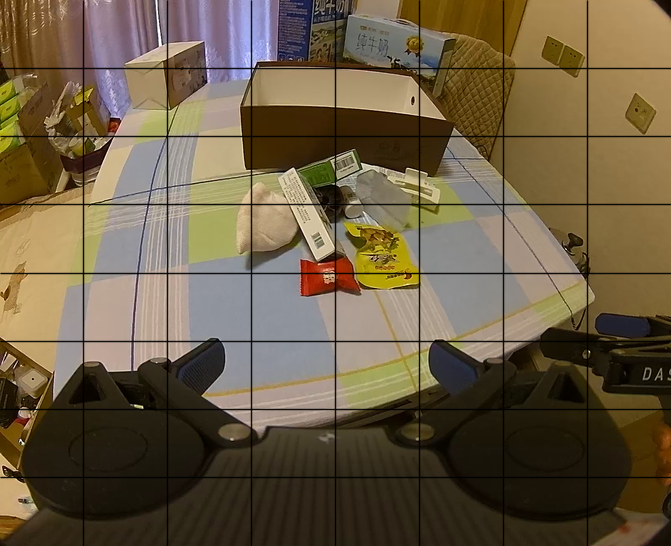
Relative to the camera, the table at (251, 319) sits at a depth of 13 inches.
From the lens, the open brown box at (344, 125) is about 17 inches away.
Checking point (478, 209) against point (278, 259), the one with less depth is point (278, 259).
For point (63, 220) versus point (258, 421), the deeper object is point (63, 220).
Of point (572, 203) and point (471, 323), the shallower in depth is point (471, 323).
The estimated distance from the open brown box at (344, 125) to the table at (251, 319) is 12 inches.
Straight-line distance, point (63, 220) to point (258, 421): 38 inches.
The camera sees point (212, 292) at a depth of 14 inches.
